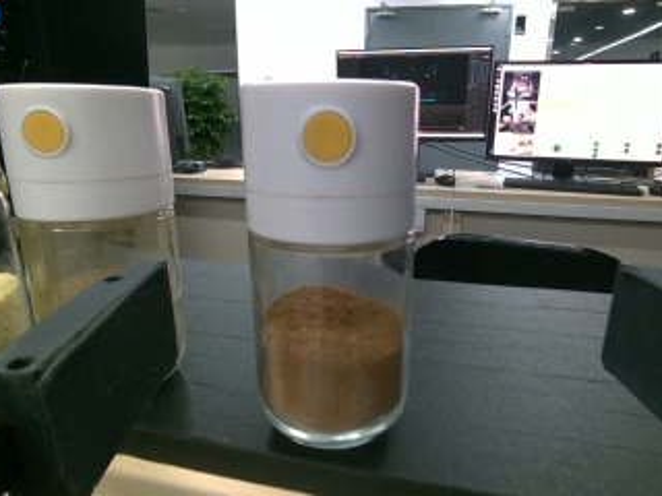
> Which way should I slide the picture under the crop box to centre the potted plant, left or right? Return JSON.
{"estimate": "right"}
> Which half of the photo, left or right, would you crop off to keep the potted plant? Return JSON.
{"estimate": "right"}
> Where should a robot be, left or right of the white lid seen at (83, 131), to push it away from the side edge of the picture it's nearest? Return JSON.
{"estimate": "left"}
